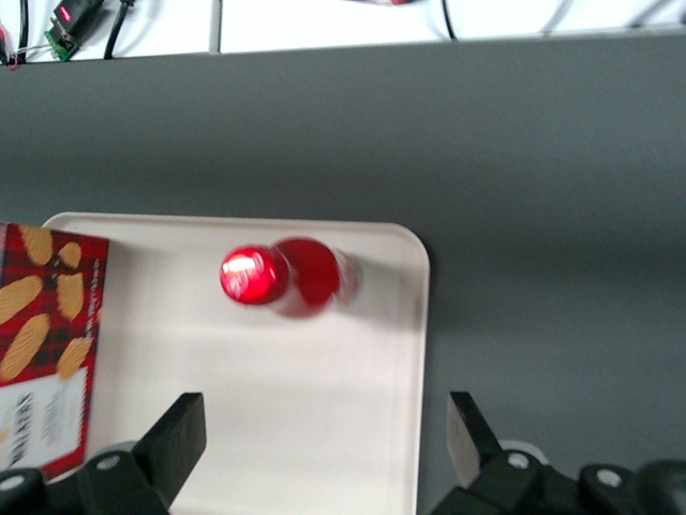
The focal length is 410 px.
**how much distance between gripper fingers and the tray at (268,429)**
23.5 centimetres

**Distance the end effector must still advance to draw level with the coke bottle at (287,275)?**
4.8 centimetres

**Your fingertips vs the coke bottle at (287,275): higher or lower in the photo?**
Lower

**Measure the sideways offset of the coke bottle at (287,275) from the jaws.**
Left by 1.9 centimetres

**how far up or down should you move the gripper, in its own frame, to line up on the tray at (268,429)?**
Down by 12.2 centimetres

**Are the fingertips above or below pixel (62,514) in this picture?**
Above

